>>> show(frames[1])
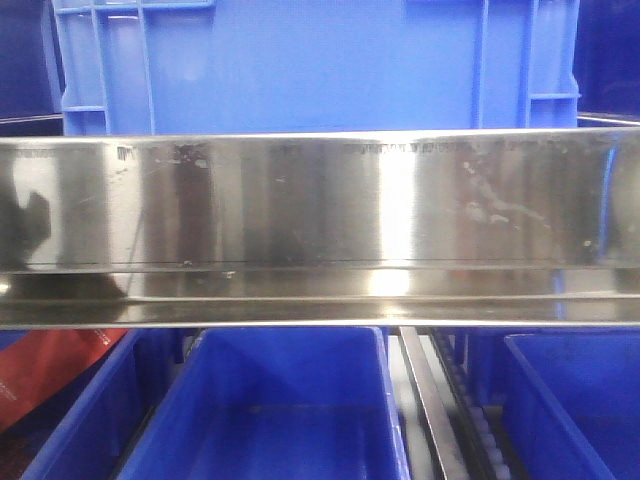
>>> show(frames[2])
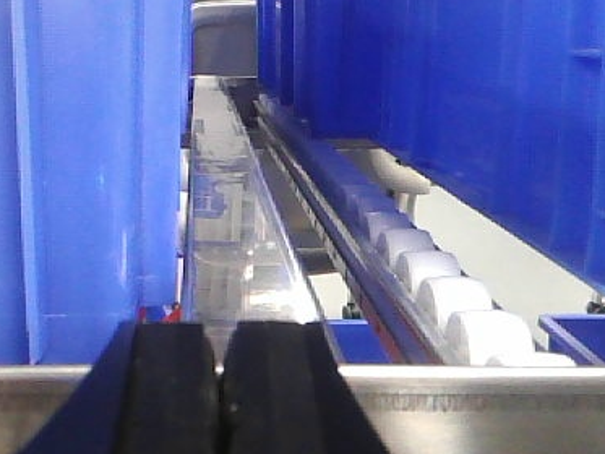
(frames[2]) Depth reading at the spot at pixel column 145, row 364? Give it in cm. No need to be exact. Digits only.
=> 10
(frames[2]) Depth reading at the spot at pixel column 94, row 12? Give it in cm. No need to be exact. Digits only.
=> 20
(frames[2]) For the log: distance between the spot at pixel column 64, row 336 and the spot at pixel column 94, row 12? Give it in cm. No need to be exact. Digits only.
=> 9
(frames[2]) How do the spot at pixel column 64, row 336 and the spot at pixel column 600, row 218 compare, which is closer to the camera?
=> spot at pixel column 64, row 336
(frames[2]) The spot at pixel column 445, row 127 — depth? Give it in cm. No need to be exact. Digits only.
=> 48
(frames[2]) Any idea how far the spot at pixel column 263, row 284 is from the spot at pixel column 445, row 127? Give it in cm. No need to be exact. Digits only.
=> 20
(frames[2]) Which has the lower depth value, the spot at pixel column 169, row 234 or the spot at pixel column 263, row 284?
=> spot at pixel column 169, row 234
